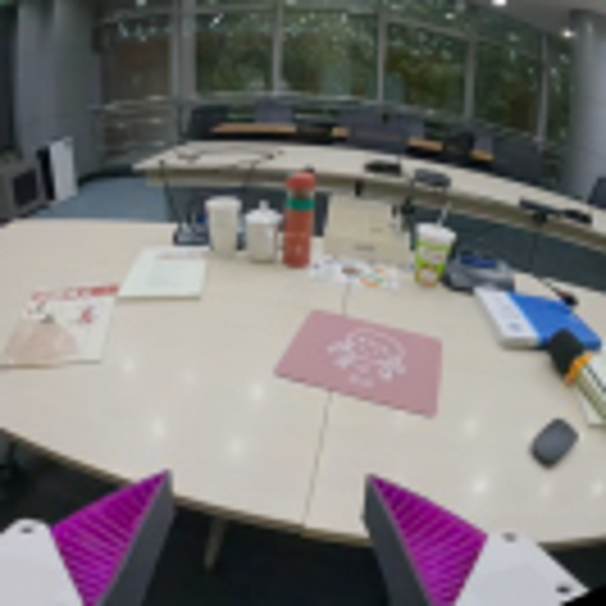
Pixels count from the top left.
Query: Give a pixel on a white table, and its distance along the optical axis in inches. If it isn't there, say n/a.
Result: (216, 394), 22.4 inches
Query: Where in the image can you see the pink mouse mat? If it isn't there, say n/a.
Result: (357, 362)
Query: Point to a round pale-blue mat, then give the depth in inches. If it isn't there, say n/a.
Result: n/a
